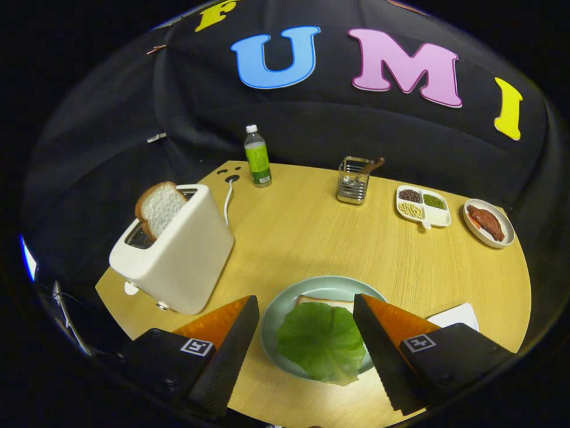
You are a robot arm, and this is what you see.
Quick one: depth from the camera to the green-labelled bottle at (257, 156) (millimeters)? I'd estimate 529mm.
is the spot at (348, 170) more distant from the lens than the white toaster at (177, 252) Yes
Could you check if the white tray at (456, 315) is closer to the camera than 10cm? No
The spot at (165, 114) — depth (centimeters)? That's 67.8cm.
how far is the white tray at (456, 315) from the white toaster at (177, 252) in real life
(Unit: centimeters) Estimated: 46.1cm.
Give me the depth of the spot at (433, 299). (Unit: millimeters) About 233mm.
